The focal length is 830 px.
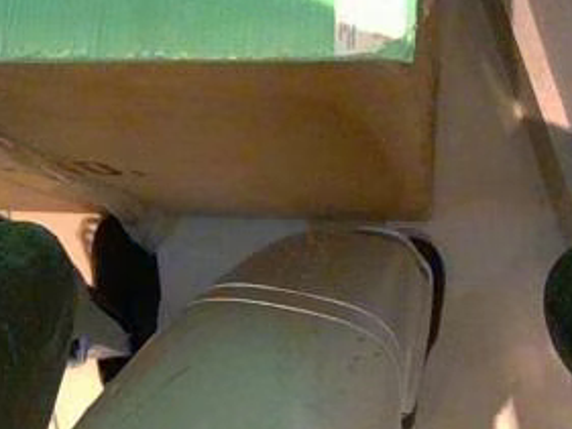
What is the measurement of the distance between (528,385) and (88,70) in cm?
48.8

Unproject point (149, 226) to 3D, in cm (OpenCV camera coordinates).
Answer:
(-11.9, 1.1, 71.7)

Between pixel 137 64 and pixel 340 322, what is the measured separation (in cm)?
12.0

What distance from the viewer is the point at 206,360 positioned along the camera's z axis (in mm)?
199

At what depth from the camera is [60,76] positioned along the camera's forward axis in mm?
312

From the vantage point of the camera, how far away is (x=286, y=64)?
10.82 inches

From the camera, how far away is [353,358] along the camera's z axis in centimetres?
22.1

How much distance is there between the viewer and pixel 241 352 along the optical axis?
203 millimetres

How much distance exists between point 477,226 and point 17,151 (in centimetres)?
37.6

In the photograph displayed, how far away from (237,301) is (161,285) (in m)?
0.484

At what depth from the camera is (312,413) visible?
189mm

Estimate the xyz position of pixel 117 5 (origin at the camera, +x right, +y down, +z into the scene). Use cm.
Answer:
(-5.9, -7.3, 28.9)

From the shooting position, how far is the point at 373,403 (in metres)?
0.213

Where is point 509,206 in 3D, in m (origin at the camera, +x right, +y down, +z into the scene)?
(0.183, -0.007, 0.678)

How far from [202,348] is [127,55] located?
124 mm

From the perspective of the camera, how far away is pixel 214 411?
0.179 m

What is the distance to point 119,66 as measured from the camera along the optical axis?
0.291m

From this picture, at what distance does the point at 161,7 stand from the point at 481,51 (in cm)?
47.3
